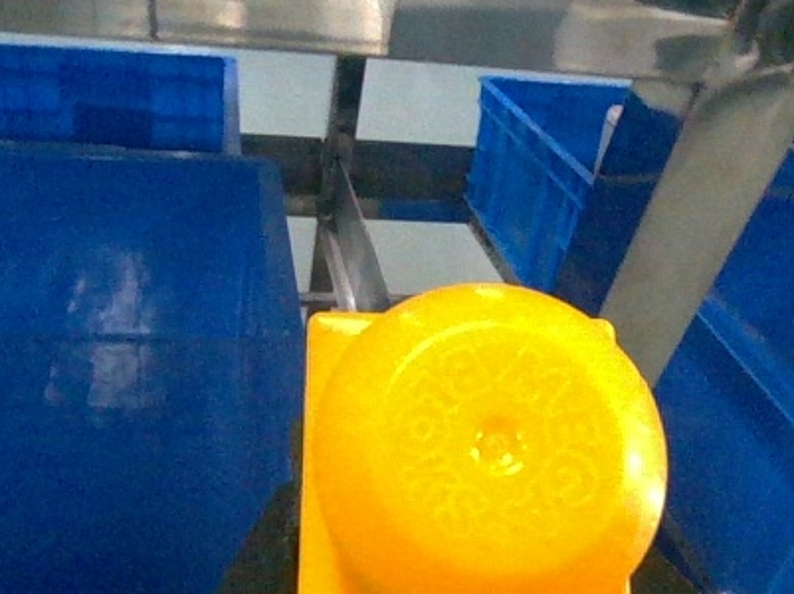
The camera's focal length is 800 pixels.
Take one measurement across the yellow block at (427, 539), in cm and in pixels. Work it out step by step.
Actual span ≈ 3.0 cm
Endpoints: (299, 534), (647, 549)
Span in the image = √((647 - 299)² + (549 - 534)²) = 348 px
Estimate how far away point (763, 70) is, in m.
0.218
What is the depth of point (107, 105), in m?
1.006
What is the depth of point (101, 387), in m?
0.629
